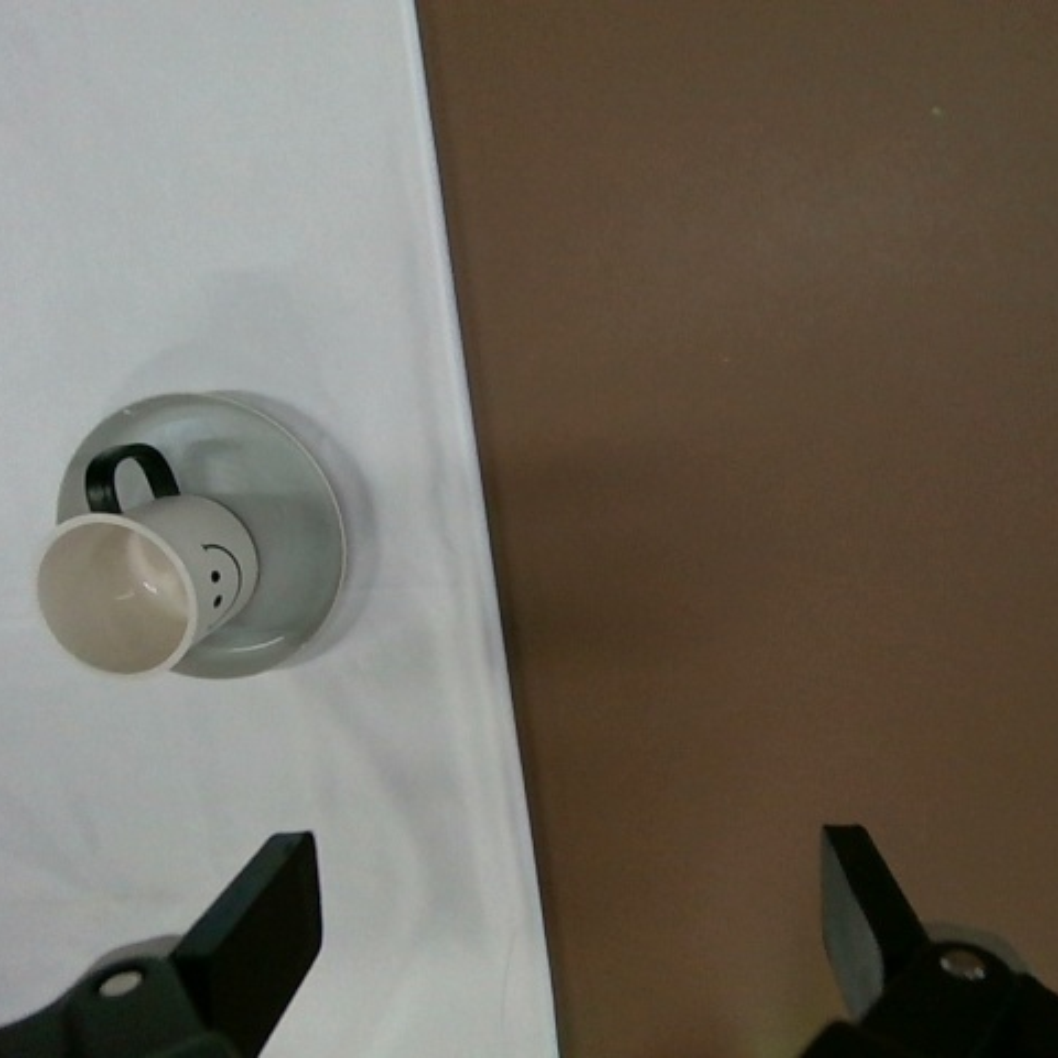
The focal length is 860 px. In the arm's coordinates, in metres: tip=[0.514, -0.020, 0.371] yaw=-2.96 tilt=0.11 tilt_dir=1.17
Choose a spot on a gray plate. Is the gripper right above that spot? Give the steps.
Gray plate: at (232, 457)
Spot straight below the gripper: (641, 503)
Error right in the picture ≈ -0.255 m
Error up in the picture ≈ 0.030 m
Picture right, in the arm's axes = (cos(yaw), sin(yaw)) = (cos(-2.96), sin(-2.96)) = (-0.984, -0.181)
Picture up, in the arm's axes = (-sin(yaw), cos(yaw)) = (0.181, -0.984)
Move = error right × picture right + error up × picture up = -0.255 × (-0.984, -0.181) + 0.030 × (0.181, -0.984) = (0.256, 0.017) m
Goal = tip + move = (0.514, -0.020) + (0.256, 0.017) = (0.770, -0.003) m
Distance to move = √(0.256² + 0.017²) = 0.257 m
Lined up (within 0.02 m)? 0.257 ≥ 0.02, so no
